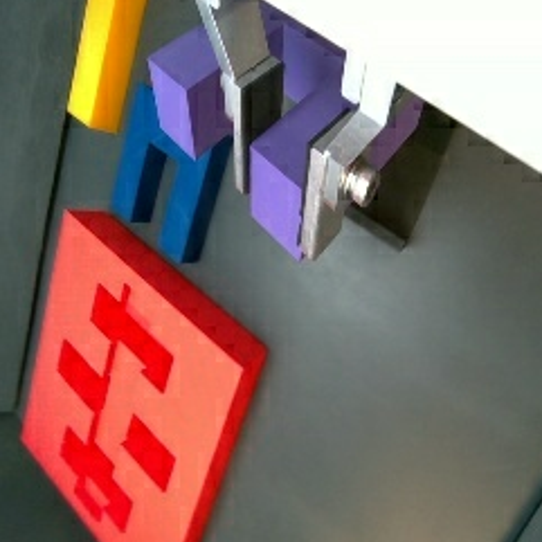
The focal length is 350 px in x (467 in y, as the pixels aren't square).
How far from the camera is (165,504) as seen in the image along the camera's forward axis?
0.334 metres

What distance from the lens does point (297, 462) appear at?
33.2cm

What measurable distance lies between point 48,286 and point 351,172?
0.474m

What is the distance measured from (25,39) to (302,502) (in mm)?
465

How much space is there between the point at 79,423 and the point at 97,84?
0.883 feet

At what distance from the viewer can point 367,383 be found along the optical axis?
302 mm

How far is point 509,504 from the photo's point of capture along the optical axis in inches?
10.46

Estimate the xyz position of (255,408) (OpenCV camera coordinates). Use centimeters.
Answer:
(-1.6, 10.2, 34.7)

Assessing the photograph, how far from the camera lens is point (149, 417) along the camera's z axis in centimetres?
33.2

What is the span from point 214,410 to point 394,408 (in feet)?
0.498

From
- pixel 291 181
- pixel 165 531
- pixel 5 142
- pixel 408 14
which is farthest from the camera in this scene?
pixel 5 142

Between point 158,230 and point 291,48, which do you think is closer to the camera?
point 291,48

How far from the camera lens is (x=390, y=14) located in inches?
2.82

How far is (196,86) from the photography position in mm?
165

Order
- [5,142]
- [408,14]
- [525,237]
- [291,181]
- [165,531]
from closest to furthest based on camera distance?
[408,14], [291,181], [525,237], [165,531], [5,142]

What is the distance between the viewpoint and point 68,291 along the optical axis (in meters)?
0.365

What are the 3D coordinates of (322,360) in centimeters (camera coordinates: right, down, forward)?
(4.6, 6.0, 31.6)

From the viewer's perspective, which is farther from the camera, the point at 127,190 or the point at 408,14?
the point at 127,190

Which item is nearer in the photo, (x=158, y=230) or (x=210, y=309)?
(x=210, y=309)

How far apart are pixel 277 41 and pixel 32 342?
475 millimetres

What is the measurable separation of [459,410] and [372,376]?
0.222 ft

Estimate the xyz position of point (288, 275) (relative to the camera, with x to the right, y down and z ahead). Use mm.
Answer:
(16, 3, 323)

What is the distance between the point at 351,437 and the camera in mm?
310
